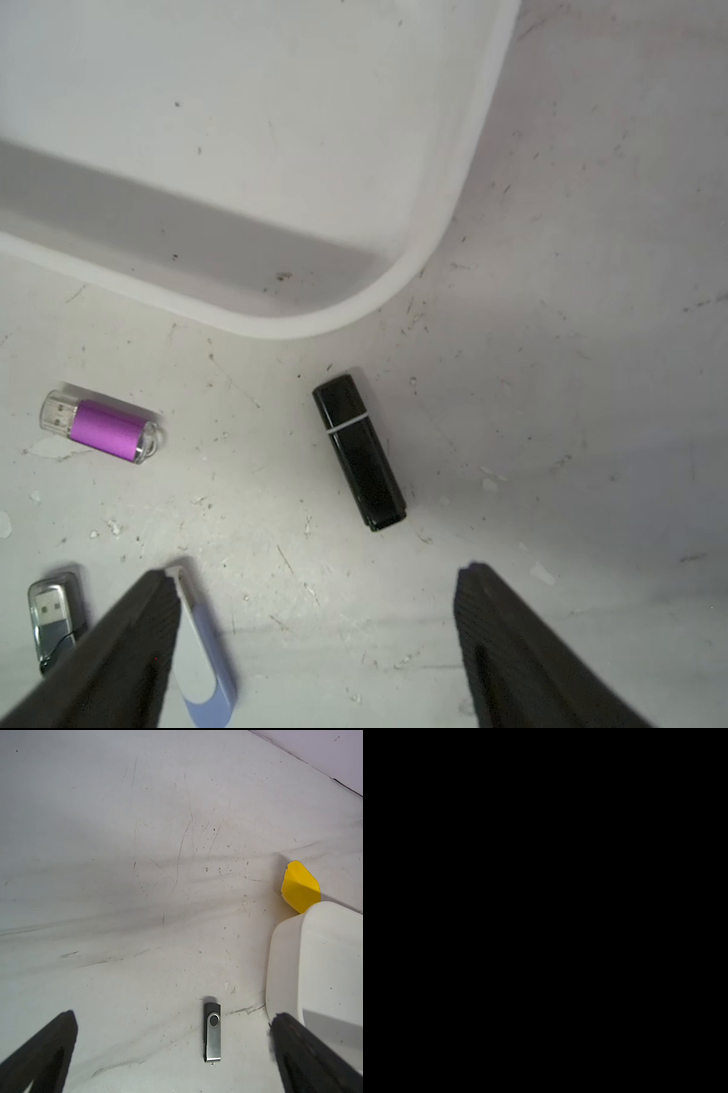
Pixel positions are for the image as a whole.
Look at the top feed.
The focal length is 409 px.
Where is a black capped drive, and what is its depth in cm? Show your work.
Position in the image: (359, 450)
Endpoints: (338, 460), (381, 443)
Span in pixels = sqrt((381 - 338)^2 + (460 - 443)^2) = 46 px
Physical span ≈ 1.8 cm
Depth = focal length * physical span / span in pixels = 409 * 1.8 / 46 = 16.0 cm
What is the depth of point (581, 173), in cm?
16.6
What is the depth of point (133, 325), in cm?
18.6
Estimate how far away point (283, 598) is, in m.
0.170
